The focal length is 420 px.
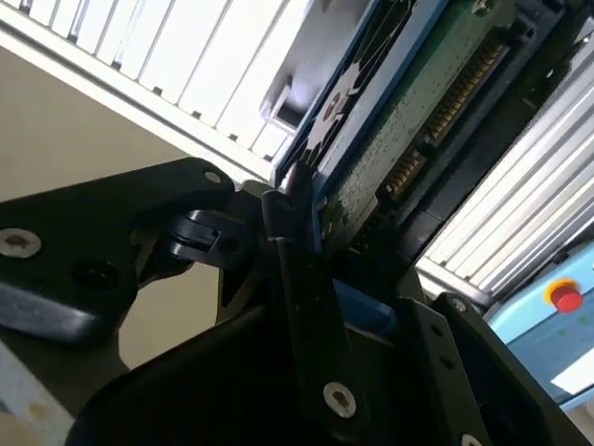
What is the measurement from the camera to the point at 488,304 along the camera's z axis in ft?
1.670

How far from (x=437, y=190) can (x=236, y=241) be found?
0.054 meters

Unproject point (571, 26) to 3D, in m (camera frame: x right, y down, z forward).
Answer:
(0.060, -0.043, 0.087)

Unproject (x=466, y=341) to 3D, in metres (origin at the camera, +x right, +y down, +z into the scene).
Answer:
(0.045, 0.031, 0.107)

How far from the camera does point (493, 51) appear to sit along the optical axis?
93 mm

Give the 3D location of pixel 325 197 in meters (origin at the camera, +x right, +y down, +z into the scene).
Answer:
(0.009, -0.008, 0.136)

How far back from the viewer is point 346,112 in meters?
0.154

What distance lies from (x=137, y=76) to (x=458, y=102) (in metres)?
0.355

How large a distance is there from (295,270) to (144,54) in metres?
0.352

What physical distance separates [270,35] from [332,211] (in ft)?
0.933

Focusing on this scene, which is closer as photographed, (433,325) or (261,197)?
(433,325)

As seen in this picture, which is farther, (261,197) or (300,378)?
(261,197)

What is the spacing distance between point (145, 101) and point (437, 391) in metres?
0.389

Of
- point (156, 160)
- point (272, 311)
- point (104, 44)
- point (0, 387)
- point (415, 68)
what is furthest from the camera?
point (156, 160)

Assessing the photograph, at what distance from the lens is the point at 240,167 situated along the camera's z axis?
42.6cm

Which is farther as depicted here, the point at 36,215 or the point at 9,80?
the point at 9,80

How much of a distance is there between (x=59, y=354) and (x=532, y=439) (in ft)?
0.303

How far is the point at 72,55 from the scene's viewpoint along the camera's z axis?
377 mm

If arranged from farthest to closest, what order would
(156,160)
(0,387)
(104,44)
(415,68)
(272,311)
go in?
(156,160), (104,44), (415,68), (272,311), (0,387)

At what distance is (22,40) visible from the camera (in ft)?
1.223

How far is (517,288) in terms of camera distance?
49.3cm

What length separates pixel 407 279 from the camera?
0.397 feet

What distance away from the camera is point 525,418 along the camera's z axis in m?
0.089
